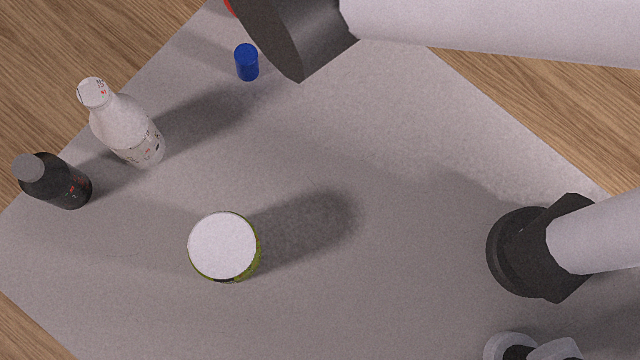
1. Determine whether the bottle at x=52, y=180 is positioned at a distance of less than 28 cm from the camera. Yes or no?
no
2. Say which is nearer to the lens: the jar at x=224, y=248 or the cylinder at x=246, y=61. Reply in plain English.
It's the jar.
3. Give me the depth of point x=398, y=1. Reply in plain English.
The camera is 31.5 cm from point x=398, y=1.
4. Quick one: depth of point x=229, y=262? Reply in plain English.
Around 65.2 cm.
